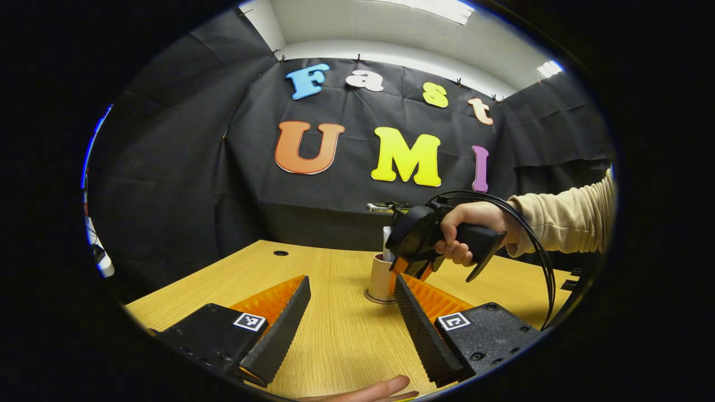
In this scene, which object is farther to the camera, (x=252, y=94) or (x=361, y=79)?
(x=361, y=79)

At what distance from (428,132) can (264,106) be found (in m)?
0.832

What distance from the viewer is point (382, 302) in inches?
10.95

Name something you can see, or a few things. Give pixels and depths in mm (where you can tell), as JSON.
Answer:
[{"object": "coaster", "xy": [372, 298], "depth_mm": 292}, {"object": "tabletop", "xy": [335, 335], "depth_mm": 173}, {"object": "white toothpaste", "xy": [386, 253]}, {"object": "pale sleeve", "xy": [564, 221]}]

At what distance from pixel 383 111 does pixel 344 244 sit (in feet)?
2.381

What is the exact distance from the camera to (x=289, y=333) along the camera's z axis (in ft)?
0.244

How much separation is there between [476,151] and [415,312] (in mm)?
1092

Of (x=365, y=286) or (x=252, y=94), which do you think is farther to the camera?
(x=252, y=94)

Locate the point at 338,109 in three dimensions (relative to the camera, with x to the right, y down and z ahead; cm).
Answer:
(-8.4, -51.6, 74.2)

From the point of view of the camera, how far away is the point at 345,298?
0.287m

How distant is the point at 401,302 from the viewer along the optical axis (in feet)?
0.386

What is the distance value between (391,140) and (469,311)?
2.644ft

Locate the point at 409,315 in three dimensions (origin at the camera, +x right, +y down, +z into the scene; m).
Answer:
(0.036, 0.085, 0.095)

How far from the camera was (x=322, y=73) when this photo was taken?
74.3cm

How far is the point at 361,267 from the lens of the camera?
47.4 centimetres

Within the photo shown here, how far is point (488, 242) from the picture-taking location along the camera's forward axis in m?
0.163

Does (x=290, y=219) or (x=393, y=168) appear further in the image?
(x=393, y=168)

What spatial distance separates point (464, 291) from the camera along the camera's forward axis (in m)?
0.326
